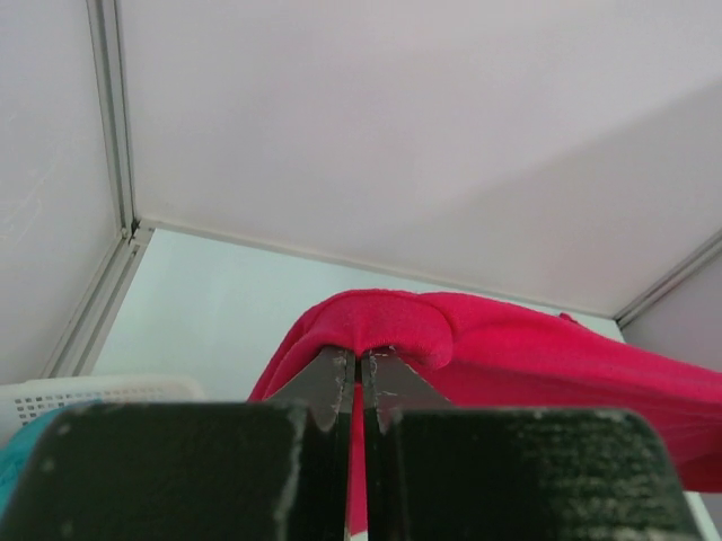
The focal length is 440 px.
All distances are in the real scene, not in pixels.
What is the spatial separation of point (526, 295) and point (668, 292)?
1.081 feet

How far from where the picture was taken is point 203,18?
60.4cm

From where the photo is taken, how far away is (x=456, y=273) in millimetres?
1004

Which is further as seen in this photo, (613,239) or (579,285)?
(579,285)

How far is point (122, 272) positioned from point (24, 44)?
0.423 m

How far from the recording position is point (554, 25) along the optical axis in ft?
2.029

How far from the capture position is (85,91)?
606mm

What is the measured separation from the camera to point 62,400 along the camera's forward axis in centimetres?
53.4

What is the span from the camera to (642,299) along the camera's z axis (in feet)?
3.539

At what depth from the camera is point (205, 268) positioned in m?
0.831

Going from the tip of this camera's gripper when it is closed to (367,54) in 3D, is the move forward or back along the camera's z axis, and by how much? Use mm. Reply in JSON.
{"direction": "forward", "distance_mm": 496}

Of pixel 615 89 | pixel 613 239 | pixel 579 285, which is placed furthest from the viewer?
pixel 579 285

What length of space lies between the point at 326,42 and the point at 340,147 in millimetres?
173

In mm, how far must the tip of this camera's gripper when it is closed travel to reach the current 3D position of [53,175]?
603

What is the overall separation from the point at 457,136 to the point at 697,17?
0.361 meters

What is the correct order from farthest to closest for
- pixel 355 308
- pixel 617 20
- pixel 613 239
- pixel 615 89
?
1. pixel 613 239
2. pixel 615 89
3. pixel 617 20
4. pixel 355 308

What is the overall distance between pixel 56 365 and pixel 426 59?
728 millimetres

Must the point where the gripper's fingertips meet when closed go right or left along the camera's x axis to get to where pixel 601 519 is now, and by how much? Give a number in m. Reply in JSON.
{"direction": "right", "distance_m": 0.018}

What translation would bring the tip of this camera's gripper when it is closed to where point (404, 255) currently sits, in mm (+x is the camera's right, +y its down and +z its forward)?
(87, -58, 808)

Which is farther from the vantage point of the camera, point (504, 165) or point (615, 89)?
point (504, 165)

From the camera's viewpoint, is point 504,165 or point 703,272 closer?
point 504,165

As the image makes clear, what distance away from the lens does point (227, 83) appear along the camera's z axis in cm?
67.3

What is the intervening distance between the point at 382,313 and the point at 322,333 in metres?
0.018

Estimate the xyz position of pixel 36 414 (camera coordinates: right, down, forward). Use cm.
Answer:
(-39.7, 17.0, 52.8)

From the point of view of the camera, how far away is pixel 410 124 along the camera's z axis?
73.0 cm

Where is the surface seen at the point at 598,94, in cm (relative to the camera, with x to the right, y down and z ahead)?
(37.2, -28.7, 69.5)

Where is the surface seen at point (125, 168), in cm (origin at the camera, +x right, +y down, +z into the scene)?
(-42.1, -18.6, 76.9)
